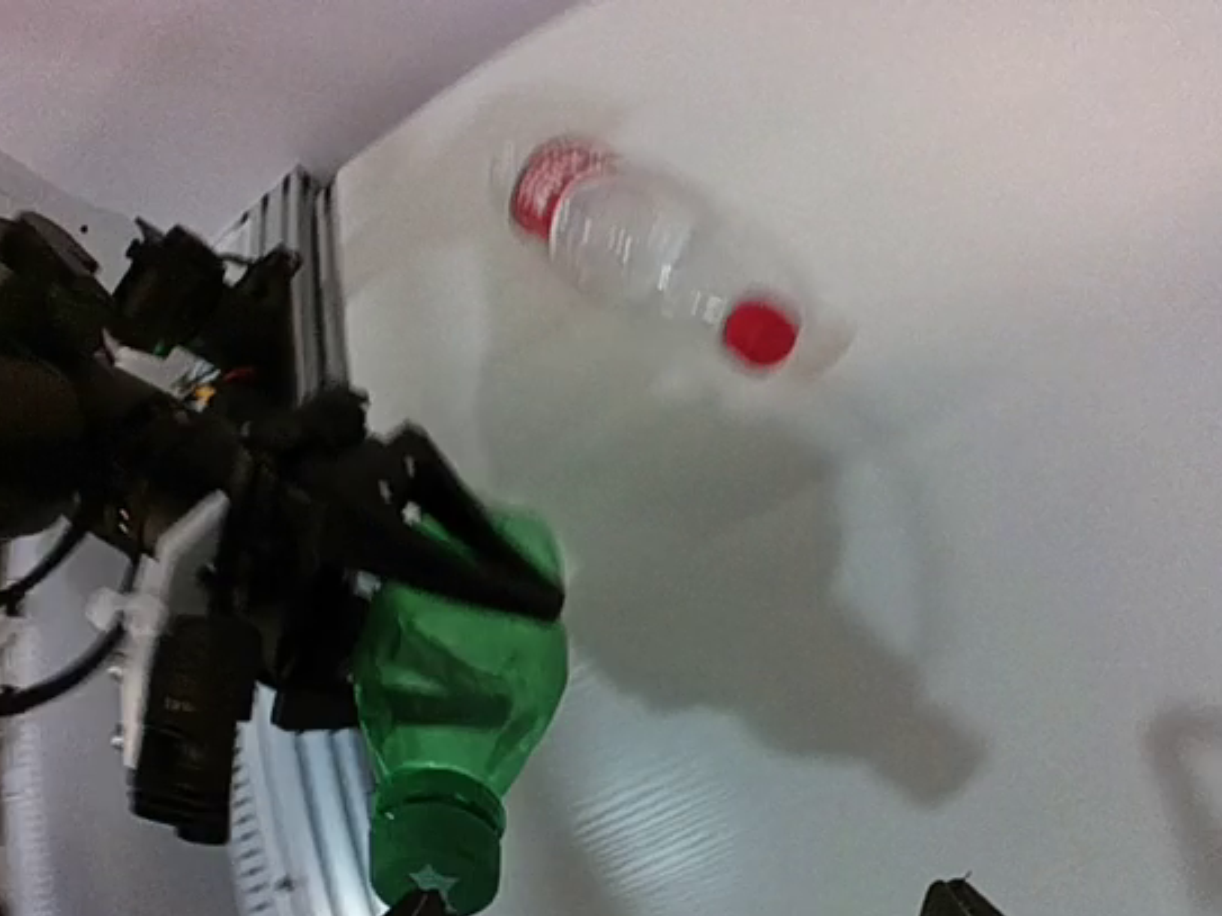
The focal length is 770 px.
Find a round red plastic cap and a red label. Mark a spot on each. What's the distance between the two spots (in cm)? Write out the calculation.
Round red plastic cap: at (761, 331), depth ≈ 31.4 cm
Red label: at (556, 185), depth ≈ 36.6 cm
Difference across the image ≈ 13.7 cm
Depth difference = 36.6 - 31.4 = 5.2 cm
Distance = √(difference across the image² + depth difference²) = √(13.7² + 5.2²) = 14.7 cm
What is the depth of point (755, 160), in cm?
39.8
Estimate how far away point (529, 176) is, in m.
0.380
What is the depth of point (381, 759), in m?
0.176
